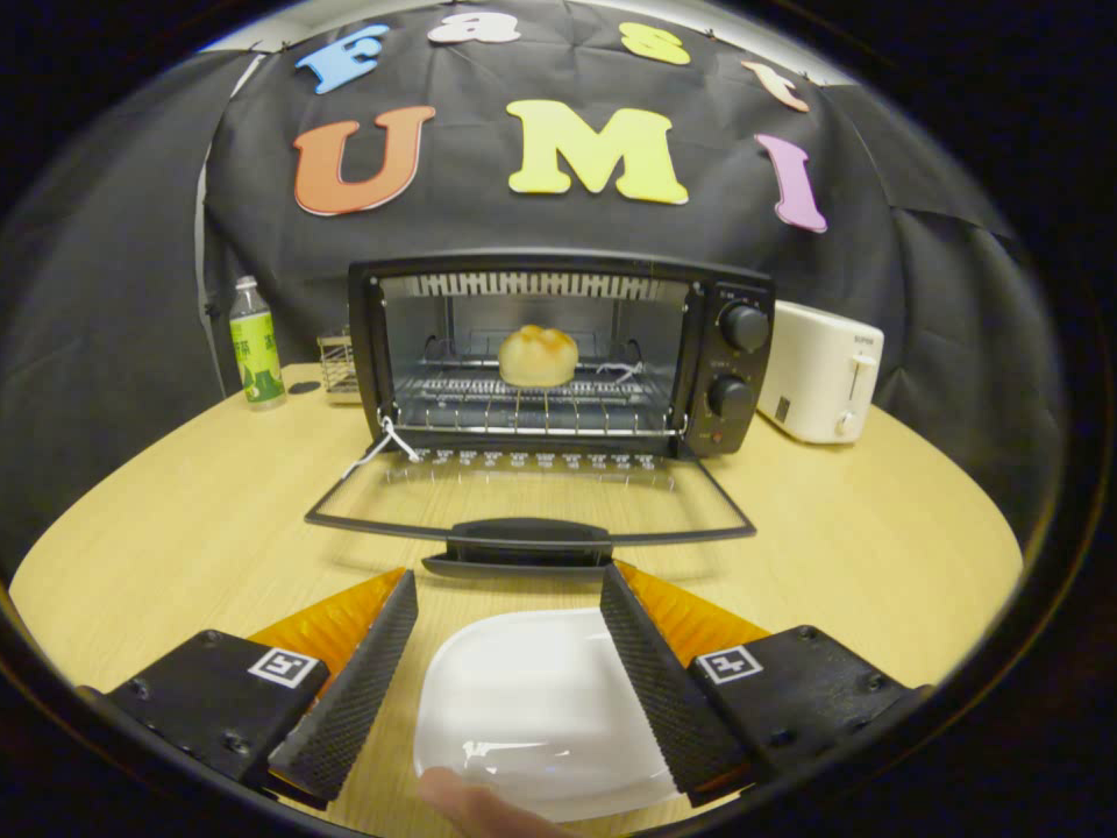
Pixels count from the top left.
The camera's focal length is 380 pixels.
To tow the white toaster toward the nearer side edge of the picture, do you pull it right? yes
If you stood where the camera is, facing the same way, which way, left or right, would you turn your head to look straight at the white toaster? right
